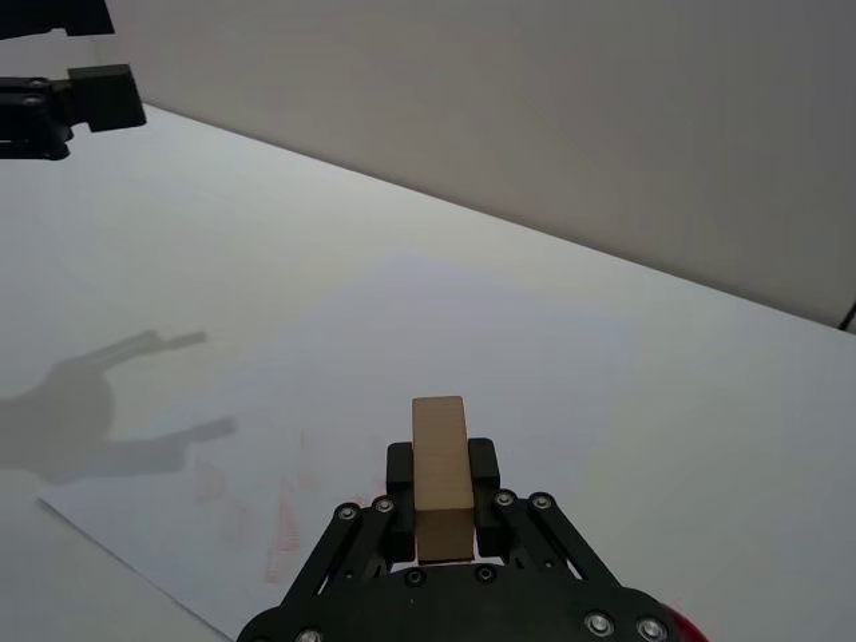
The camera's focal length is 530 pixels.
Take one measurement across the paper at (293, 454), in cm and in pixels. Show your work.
Real size ≈ 34.0 cm
Endpoints: (92, 537), (625, 320)
Apparent size = √((625 - 92)² + (537 - 320)²) = 575 px
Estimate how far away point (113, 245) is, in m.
0.41
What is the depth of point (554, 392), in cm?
32.0
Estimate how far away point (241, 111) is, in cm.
63.4
